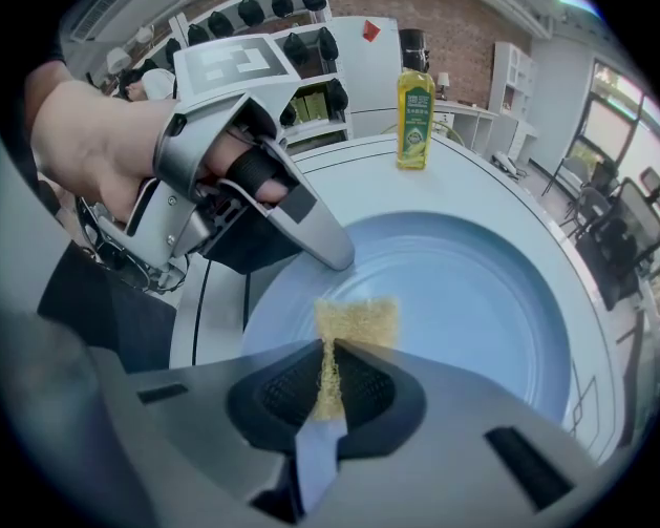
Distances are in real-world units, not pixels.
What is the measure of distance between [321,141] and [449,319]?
1.912 metres

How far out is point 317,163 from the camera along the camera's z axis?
29.8 cm

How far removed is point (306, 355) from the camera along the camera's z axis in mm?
84

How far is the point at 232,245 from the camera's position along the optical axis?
0.123m

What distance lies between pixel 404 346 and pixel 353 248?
8.6 cm

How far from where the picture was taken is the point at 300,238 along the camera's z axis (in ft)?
0.318

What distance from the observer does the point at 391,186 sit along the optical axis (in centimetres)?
21.3

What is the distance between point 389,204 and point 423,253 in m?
0.090

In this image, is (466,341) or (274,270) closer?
(466,341)

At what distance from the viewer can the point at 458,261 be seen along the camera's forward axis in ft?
0.405

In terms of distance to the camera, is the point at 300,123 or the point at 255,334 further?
the point at 300,123

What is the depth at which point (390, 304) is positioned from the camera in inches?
4.70

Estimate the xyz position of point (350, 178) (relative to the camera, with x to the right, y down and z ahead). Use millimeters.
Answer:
(35, -140, 241)

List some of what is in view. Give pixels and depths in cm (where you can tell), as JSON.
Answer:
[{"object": "yellow bottle", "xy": [414, 117]}, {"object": "blue plate", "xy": [467, 300], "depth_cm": 10.9}, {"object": "yellow sponge", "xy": [358, 319], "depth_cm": 11.7}]

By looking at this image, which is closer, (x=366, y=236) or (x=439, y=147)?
(x=366, y=236)

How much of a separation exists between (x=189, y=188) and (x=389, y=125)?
1.797 m

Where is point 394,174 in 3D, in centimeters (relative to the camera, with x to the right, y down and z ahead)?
(10.5, -14.6, 22.8)

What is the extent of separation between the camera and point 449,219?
4.73 inches
